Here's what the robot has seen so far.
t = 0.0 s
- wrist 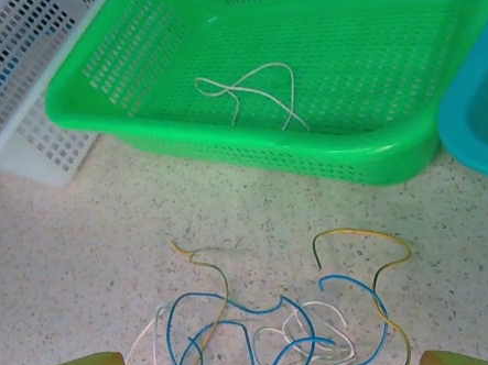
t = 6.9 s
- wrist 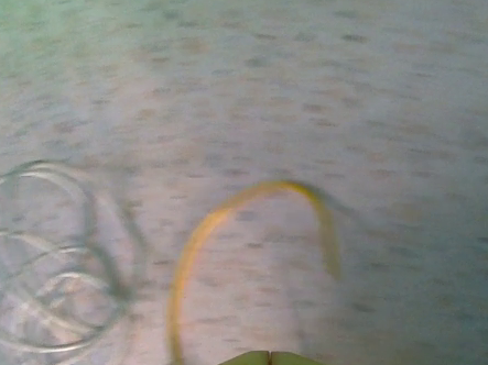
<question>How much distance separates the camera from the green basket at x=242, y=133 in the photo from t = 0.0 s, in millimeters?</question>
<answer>It's 263 millimeters away.</answer>
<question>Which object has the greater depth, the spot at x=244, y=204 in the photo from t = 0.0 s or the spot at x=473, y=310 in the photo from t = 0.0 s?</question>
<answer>The spot at x=244, y=204 in the photo from t = 0.0 s is the more distant one.</answer>
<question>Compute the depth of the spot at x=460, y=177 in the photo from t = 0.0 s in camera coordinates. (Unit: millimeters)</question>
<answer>Somewhere near 289 millimeters.</answer>
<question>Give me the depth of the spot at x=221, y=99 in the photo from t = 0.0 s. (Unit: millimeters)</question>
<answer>441 millimeters, roughly.</answer>
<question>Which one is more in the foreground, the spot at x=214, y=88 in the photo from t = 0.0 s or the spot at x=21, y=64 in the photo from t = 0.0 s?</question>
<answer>The spot at x=214, y=88 in the photo from t = 0.0 s, it seems.</answer>
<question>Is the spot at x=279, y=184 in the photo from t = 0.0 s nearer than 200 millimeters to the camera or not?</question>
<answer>No.</answer>
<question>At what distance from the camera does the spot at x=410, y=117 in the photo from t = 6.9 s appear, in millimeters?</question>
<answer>96 millimeters.</answer>
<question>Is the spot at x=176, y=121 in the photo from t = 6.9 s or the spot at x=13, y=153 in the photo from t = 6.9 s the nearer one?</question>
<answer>The spot at x=176, y=121 in the photo from t = 6.9 s is in front.</answer>
